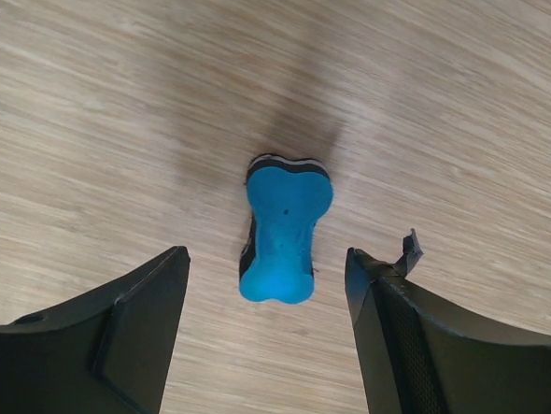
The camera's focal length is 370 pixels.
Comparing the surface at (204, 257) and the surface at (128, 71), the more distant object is the surface at (204, 257).
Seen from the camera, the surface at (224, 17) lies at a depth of fourteen centimetres.
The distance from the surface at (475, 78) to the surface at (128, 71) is fifteen centimetres.
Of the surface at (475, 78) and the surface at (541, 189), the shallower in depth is the surface at (475, 78).
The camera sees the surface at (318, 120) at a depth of sixteen centimetres.
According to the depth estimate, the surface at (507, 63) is fifteen centimetres from the camera.
